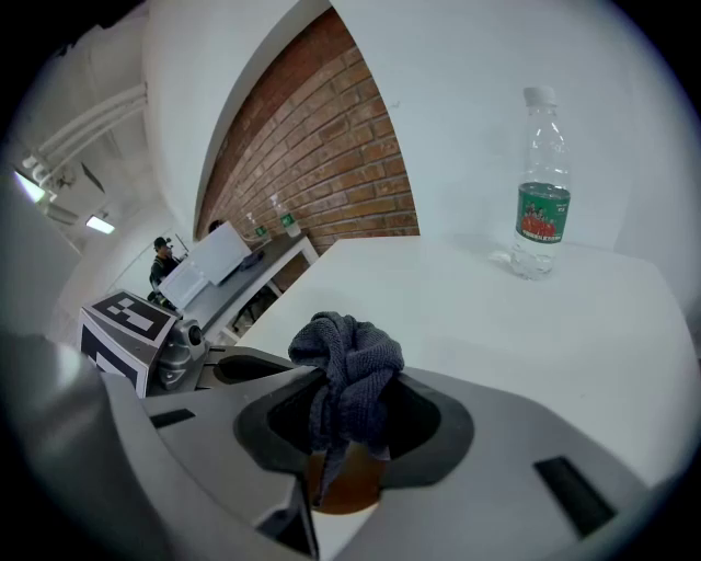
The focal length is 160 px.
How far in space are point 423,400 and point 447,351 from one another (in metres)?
0.116

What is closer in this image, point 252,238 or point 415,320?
point 415,320

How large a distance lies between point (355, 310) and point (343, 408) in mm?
178

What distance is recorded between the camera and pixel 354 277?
12.50 inches

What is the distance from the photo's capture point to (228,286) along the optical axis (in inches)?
26.53

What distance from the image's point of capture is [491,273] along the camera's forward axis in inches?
7.69

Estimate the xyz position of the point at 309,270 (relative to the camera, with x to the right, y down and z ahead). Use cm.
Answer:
(-11.5, -2.7, 41.7)

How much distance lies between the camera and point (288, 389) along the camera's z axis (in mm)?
68

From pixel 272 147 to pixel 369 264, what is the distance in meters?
0.690

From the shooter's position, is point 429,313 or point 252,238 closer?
point 429,313

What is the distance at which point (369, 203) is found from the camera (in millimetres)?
548

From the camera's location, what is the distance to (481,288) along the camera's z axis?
18.7 centimetres

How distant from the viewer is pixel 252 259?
731mm

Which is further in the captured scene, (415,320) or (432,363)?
(415,320)

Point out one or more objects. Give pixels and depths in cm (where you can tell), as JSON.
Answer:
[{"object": "bunched dark blue cloth", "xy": [344, 367], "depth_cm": 8.7}, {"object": "brown bowl", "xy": [348, 481]}]

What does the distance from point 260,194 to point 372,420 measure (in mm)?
1073

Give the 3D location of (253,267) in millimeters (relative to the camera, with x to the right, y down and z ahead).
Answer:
(-476, -59, 710)

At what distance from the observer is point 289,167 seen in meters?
0.587
